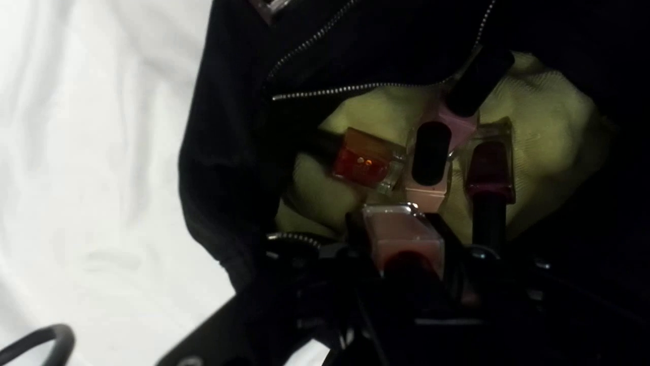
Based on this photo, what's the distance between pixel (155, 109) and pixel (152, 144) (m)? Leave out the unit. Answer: 0.033
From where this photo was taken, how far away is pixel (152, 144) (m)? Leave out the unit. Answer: 0.314
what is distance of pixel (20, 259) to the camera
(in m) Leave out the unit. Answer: 0.422
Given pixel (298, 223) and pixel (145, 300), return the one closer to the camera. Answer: pixel (298, 223)
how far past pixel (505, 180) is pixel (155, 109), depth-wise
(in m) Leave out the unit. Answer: 0.091
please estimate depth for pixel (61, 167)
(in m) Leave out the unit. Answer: 0.343
